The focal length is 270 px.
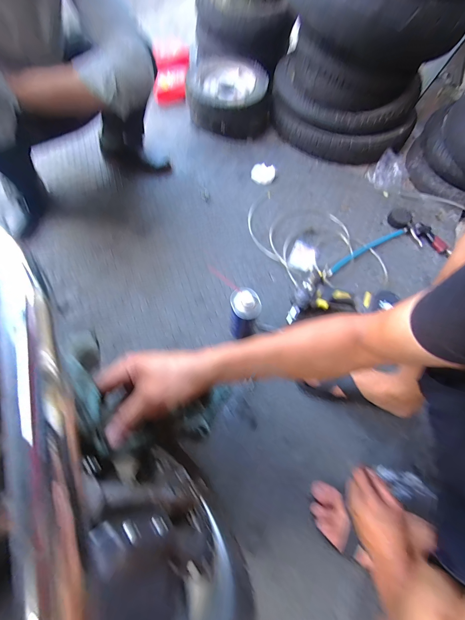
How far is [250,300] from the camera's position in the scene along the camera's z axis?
58.1 cm

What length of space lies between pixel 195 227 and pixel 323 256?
0.43 metres

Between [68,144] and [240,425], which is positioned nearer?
[240,425]

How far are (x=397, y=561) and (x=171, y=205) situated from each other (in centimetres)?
101.7

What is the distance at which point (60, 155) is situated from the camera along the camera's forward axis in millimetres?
983

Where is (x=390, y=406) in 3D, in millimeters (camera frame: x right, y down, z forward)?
(350, 213, 592)

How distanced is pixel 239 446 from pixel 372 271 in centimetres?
65.0

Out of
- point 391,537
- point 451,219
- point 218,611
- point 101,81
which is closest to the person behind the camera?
point 218,611

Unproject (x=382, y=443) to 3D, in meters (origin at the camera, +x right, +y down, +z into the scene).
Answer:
(0.349, 0.311, 0.623)

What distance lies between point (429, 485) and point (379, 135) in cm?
112.1

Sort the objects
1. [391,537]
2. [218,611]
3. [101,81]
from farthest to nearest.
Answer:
[101,81]
[391,537]
[218,611]

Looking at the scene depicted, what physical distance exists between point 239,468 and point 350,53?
4.389 feet

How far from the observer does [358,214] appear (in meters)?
0.94

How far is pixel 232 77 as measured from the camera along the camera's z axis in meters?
1.07

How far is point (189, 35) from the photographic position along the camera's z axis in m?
1.54

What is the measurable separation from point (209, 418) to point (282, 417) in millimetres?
180

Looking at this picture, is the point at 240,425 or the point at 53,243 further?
the point at 53,243

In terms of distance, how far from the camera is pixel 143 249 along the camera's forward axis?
83.4 centimetres

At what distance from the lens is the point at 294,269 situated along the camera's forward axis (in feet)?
2.70

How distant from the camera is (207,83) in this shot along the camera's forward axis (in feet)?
3.51

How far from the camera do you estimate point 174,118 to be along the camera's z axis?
43.14 inches

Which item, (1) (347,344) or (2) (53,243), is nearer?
(1) (347,344)

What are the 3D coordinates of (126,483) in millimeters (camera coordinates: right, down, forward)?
(-110, 180, 277)
